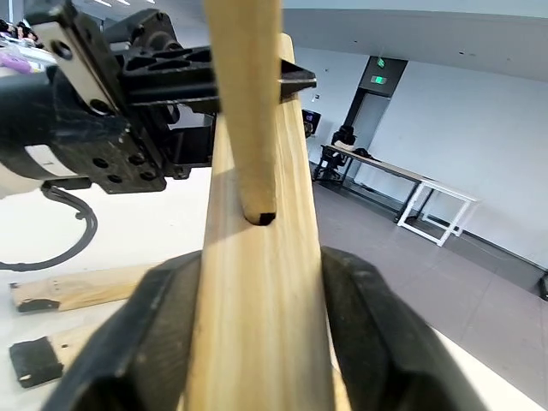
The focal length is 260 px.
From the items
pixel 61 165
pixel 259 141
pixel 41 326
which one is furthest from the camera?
pixel 41 326

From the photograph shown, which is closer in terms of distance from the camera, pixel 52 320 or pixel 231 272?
pixel 231 272

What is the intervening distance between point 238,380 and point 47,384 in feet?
0.70

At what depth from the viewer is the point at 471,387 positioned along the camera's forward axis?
5.1 cm

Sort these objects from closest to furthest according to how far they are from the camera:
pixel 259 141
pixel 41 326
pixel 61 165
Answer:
1. pixel 259 141
2. pixel 61 165
3. pixel 41 326

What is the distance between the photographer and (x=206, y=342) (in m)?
0.08

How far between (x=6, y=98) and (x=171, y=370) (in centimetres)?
16.4

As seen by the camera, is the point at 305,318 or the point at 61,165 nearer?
the point at 305,318

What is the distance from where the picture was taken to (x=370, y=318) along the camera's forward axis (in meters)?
0.06

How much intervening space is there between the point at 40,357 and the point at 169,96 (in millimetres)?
231

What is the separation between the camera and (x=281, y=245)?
95 mm

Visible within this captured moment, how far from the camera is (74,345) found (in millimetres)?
223

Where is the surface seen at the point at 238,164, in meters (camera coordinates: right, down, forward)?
(-0.009, -0.017, 0.071)

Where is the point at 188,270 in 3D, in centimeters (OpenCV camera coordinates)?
(-2.6, 1.4, 8.2)

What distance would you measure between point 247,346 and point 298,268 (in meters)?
0.03

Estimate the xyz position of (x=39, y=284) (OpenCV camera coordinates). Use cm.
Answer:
(-23.2, 5.9, 25.9)

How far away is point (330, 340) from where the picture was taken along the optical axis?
0.08 m

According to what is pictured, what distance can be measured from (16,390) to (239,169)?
0.815 ft

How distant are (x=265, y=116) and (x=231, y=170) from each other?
57 millimetres

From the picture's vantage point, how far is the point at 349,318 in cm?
7.2

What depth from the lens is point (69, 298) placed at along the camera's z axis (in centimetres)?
25.9

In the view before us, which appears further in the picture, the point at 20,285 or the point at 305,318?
the point at 20,285

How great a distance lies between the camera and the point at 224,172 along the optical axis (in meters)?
0.11
